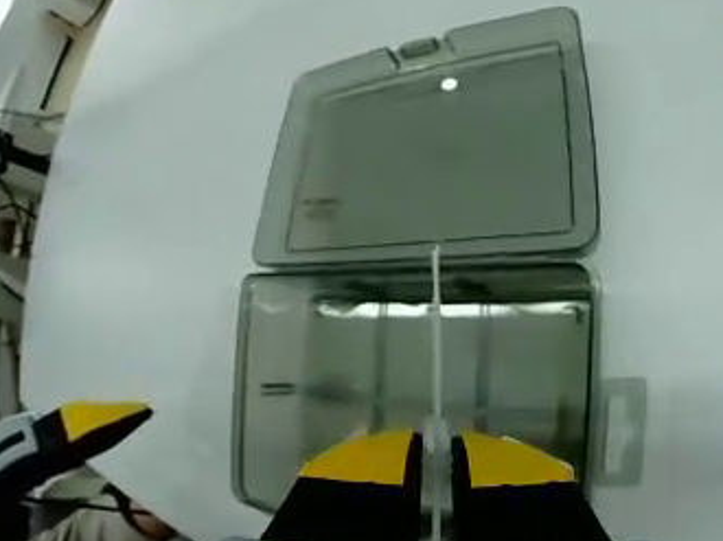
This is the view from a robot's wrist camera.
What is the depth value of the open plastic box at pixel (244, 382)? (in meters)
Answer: 0.220 m or so.
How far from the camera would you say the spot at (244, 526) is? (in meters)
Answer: Maybe 0.268 m.
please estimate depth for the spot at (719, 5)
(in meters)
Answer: I'd say 0.152 m.
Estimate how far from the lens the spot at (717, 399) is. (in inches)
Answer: The camera is 5.5 in from the spot at (717, 399).
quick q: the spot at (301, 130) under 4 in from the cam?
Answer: Nope
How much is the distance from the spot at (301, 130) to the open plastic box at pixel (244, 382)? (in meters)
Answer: Approximately 0.139 m.
